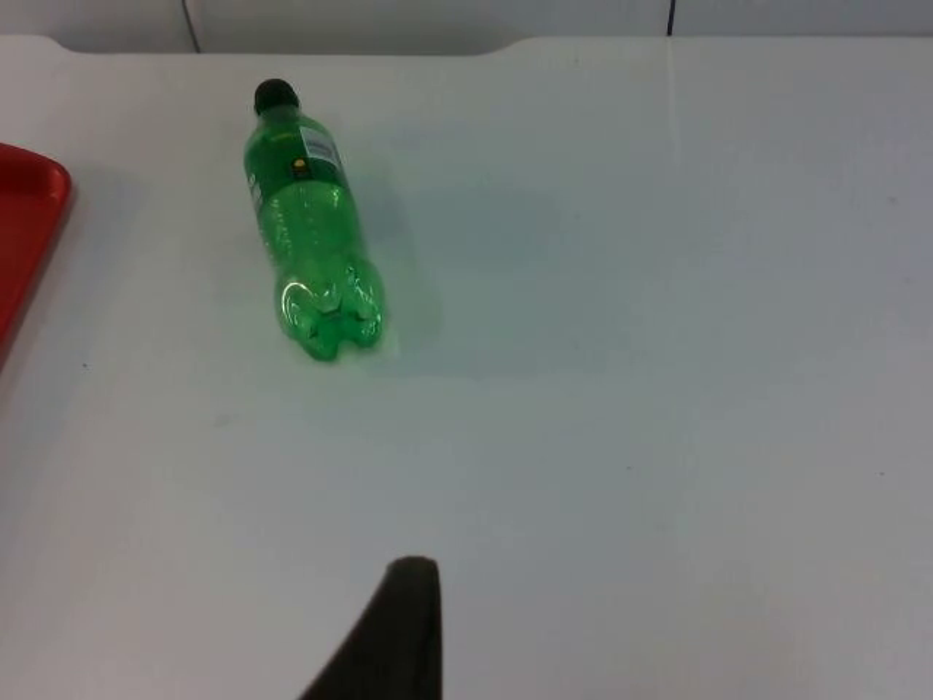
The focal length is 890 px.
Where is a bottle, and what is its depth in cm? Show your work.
Pixel: (328, 288)
Endpoints: (261, 232), (353, 202)
Apparent span = √((353 − 261)² + (232 − 202)²) = 97 px
Physical span ≈ 5.6 cm
Distance = focal length × physical span ÷ apparent span = 890 × 5.6 ÷ 97 = 51.4 cm
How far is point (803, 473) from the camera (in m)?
0.46
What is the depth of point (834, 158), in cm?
61.5
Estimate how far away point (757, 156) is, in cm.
62.0
